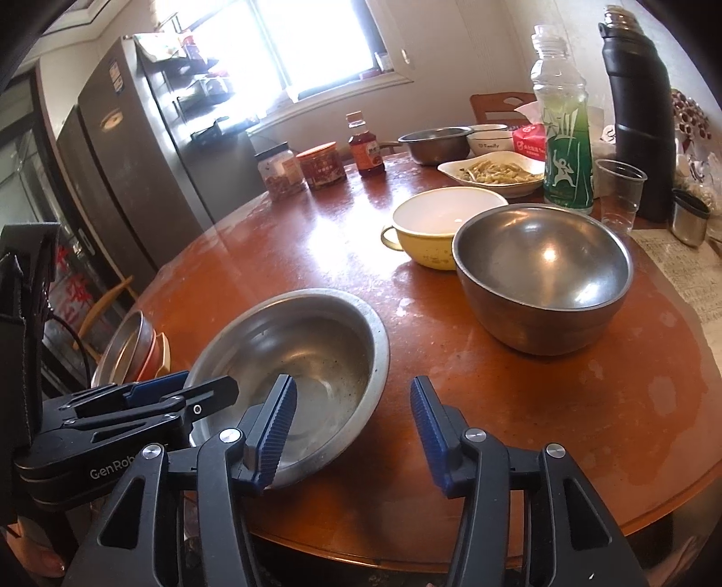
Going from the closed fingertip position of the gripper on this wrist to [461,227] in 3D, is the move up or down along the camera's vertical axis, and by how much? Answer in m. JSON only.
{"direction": "up", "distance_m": 0.091}

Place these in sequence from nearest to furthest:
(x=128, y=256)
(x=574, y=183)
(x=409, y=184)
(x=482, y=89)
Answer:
(x=574, y=183)
(x=409, y=184)
(x=482, y=89)
(x=128, y=256)

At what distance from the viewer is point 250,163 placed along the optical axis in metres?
1.256

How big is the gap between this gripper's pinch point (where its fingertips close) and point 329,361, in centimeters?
7.3

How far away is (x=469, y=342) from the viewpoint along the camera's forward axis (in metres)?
0.178

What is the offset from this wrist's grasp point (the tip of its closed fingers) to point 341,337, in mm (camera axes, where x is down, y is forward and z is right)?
(-17, 63, -11)

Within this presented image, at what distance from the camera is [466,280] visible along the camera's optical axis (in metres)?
0.138

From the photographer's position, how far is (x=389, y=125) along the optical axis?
117.6 centimetres

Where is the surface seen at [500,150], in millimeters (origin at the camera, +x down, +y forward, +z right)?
(-281, 387, 255)

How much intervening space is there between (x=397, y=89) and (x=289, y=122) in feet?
1.942

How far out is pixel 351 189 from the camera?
524mm

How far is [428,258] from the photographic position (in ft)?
0.735

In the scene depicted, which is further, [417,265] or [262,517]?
[417,265]

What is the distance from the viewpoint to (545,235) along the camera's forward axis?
162mm

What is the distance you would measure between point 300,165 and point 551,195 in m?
0.533

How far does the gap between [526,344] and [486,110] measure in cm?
121.6

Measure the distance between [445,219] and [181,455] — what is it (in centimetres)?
28.6

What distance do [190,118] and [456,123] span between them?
125.1cm

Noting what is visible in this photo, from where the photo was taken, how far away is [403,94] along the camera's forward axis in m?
1.051

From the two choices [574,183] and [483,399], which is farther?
[574,183]

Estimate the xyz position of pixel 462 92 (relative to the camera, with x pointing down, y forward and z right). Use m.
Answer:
(-1.061, 0.981, 0.519)

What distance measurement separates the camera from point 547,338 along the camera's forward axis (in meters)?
0.117

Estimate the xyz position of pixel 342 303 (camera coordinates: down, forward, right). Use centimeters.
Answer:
(-0.4, 18.4, -0.9)

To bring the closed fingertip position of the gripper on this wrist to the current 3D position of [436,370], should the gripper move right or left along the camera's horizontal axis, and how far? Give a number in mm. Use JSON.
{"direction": "right", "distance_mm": 51}

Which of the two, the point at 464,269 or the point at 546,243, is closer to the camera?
the point at 464,269

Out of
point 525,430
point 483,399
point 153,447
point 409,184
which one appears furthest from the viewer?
point 409,184

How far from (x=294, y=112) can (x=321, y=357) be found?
4.829ft
